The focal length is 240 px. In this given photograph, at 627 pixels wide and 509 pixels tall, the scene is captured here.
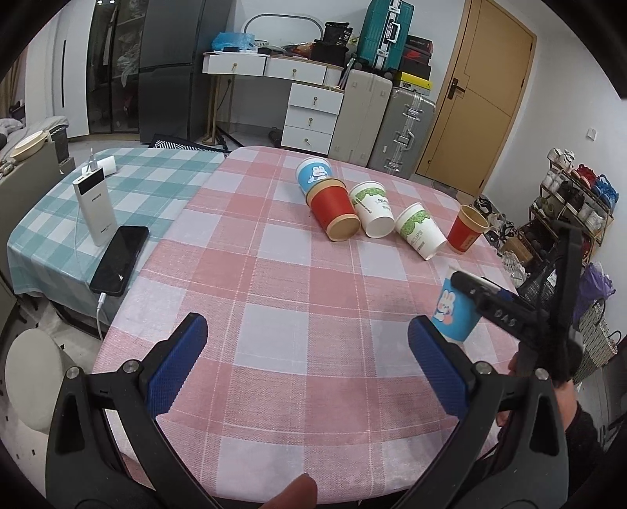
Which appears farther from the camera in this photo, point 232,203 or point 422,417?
point 232,203

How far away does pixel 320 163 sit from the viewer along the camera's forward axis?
0.451 meters

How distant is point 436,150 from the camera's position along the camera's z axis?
2228mm

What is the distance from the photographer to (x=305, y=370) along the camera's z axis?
0.737 feet

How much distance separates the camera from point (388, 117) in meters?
1.520

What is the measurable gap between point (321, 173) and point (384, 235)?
159 mm

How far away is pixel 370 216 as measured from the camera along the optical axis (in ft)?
1.273

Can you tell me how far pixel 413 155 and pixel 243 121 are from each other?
64.58 inches

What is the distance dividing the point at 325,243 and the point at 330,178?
0.113 metres

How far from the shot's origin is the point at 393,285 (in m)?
0.339

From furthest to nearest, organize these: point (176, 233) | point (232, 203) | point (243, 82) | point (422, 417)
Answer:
1. point (243, 82)
2. point (232, 203)
3. point (176, 233)
4. point (422, 417)

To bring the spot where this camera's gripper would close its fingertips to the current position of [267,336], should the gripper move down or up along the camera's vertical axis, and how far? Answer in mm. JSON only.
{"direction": "down", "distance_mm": 62}

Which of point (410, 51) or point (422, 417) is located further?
point (410, 51)

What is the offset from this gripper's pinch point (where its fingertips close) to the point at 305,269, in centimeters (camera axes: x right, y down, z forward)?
(-0.3, -0.4, 20.1)

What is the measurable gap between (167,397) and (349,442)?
190 mm

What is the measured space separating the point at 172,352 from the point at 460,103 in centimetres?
288.9

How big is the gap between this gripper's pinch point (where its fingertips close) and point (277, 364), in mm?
131

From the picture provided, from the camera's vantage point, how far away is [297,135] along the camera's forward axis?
1714 millimetres

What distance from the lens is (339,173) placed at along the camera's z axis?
603 mm

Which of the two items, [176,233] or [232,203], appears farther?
[232,203]

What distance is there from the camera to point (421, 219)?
0.384 metres

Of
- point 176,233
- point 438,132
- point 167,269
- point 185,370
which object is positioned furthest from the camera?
point 438,132

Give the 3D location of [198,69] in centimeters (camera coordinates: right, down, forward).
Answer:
(-87.1, -141.9, 138.4)

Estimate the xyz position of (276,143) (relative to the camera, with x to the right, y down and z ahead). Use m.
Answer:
(-0.275, -0.919, 2.002)

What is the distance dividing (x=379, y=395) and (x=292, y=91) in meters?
1.789

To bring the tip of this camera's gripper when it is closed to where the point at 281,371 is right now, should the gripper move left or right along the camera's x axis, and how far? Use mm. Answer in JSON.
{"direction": "left", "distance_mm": 26}

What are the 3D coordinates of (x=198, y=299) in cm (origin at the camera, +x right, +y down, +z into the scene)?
(-12.9, 6.3, 26.1)
